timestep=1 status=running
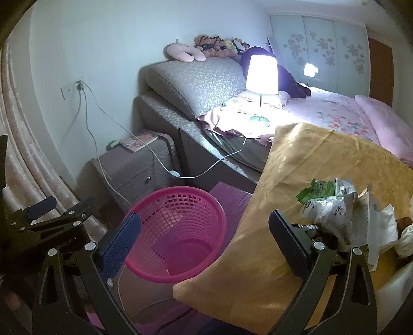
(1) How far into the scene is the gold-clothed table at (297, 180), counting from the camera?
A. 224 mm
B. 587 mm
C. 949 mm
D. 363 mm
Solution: A.
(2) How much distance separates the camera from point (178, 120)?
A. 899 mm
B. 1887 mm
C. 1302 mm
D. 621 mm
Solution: A.
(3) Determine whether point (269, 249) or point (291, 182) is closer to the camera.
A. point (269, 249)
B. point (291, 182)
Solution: A.
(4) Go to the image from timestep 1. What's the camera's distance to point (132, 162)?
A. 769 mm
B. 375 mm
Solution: A.
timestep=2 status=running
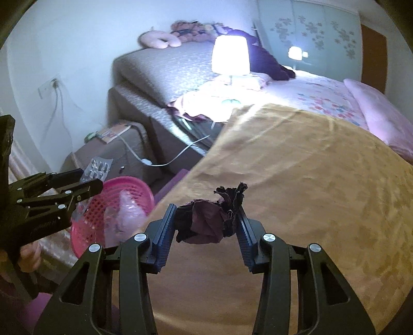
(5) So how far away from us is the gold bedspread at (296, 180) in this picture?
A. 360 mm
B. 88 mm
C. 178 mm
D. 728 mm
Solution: C.
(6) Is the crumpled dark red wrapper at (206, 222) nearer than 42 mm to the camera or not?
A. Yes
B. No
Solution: B.
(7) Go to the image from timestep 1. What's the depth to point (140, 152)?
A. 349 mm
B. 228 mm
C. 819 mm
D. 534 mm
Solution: C.
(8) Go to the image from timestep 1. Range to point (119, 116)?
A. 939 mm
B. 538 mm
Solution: A.
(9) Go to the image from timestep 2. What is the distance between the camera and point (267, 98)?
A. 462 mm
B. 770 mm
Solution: B.
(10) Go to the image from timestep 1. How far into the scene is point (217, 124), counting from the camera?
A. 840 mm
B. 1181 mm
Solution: A.
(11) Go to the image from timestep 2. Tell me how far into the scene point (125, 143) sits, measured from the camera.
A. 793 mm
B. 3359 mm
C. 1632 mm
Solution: A.
